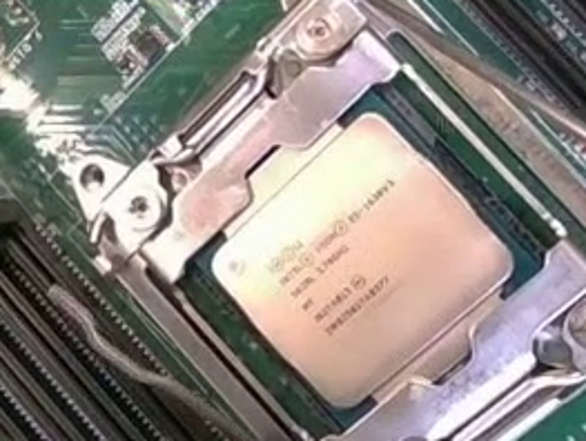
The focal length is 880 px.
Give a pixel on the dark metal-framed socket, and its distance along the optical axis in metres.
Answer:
(573,335), 0.154 metres

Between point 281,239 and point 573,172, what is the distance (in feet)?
0.169

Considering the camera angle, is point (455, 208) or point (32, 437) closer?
point (455, 208)

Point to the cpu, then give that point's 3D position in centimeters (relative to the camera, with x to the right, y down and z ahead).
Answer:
(362, 263), at (1.2, 0.8, 15.8)

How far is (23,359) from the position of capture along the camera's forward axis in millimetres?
176

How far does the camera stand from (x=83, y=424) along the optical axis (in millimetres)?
175

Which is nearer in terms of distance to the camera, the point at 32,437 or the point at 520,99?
the point at 520,99

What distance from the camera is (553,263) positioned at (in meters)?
0.153

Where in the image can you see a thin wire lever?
(157, 381)

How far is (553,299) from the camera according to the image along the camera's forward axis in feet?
0.503

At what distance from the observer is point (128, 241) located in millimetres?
168

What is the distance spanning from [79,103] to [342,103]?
0.054 m

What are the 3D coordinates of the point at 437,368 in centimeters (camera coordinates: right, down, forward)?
(2.5, 2.6, 15.8)

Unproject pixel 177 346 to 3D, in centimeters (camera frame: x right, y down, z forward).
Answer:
(-2.3, 2.5, 17.0)

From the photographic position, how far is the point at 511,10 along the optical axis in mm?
156

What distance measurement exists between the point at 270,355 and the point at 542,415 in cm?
4.9

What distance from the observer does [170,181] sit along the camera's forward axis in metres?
0.168

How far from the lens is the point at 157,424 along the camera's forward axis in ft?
0.566

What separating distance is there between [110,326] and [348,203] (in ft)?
0.178
